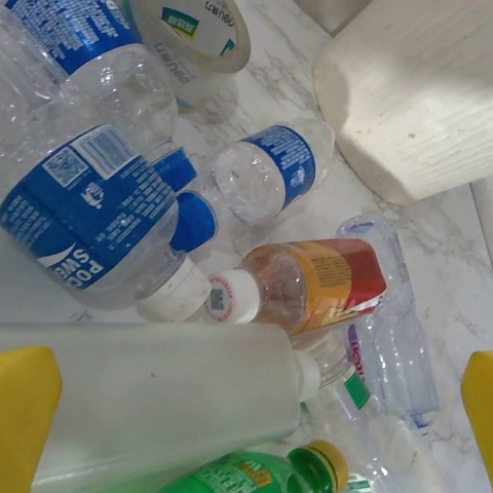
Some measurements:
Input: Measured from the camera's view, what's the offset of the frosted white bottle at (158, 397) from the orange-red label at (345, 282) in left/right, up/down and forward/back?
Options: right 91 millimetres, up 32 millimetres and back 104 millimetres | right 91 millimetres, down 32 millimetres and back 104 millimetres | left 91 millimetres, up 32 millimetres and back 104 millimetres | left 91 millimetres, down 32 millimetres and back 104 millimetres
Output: left 91 millimetres, down 32 millimetres and back 104 millimetres
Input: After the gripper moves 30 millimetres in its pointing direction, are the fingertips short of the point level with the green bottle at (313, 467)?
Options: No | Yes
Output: Yes
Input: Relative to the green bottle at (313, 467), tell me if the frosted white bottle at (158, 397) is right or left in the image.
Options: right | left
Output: left
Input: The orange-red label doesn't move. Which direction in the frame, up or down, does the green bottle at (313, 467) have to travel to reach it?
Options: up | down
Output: up
